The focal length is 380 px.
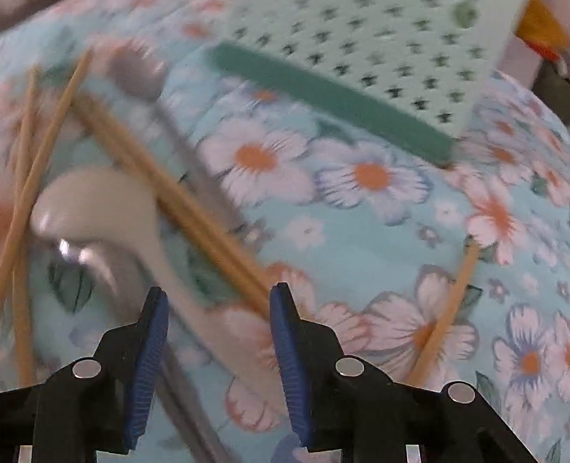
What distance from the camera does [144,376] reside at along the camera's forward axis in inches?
3.22

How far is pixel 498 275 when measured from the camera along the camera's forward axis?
0.205 metres

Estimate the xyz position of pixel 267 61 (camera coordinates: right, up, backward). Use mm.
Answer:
(-9, 115, -238)

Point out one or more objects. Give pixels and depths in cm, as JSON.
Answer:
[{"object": "grey plastic spoon", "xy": [102, 208], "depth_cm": 13.2}, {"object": "floral tablecloth", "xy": [395, 184], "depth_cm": 21.0}]

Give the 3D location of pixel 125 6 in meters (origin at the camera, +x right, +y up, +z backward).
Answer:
(-0.137, 0.203, -0.270)

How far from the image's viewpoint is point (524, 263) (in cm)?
22.0

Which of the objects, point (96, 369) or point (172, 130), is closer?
point (96, 369)

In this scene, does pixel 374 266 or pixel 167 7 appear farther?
pixel 167 7

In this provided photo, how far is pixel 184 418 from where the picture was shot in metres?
0.123

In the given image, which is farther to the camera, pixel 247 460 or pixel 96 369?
pixel 247 460

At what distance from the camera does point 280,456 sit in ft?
0.410

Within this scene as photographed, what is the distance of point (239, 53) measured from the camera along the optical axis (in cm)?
24.2

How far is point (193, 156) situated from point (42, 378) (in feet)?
0.434

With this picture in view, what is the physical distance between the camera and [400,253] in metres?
0.186

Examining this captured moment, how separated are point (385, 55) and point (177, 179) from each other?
0.146 m

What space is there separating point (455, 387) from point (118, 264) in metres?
0.121

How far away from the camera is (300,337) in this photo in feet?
0.300

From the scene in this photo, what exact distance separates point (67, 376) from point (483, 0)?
245 mm
